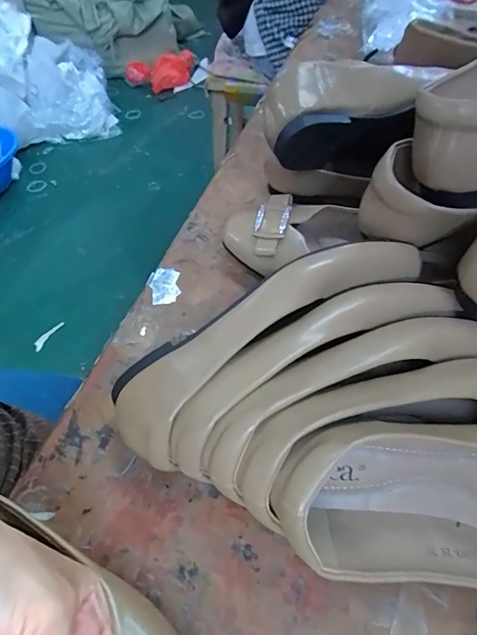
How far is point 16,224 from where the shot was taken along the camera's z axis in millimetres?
1473

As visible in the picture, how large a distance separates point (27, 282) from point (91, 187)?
18.72 inches

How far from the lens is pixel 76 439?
304mm

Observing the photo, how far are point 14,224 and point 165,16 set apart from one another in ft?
4.38

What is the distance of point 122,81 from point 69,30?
0.957 feet

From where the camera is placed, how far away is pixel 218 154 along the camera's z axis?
1257 mm

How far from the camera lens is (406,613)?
0.24m

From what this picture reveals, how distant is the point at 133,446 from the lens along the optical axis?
26.8 cm

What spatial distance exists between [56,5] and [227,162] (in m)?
2.03

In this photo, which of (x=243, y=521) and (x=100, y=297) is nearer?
(x=243, y=521)

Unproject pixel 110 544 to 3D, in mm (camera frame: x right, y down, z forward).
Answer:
(-79, 141, 265)

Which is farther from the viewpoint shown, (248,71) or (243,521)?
(248,71)

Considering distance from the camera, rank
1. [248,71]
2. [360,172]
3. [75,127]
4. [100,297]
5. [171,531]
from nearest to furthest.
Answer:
[171,531], [360,172], [248,71], [100,297], [75,127]

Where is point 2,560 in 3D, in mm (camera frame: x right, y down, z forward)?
(-99, 103, 180)

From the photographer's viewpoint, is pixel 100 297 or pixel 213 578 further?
pixel 100 297

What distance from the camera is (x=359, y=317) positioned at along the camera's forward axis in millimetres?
275

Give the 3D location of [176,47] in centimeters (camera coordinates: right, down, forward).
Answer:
(-30.9, -135.0, 213.4)

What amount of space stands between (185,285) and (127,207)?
120.3cm

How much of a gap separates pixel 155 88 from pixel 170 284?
6.626 ft

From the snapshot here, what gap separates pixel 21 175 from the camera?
5.272ft

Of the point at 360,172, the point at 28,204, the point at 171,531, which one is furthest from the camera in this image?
the point at 28,204

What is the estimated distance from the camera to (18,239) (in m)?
1.44

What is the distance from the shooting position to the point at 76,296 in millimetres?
1300
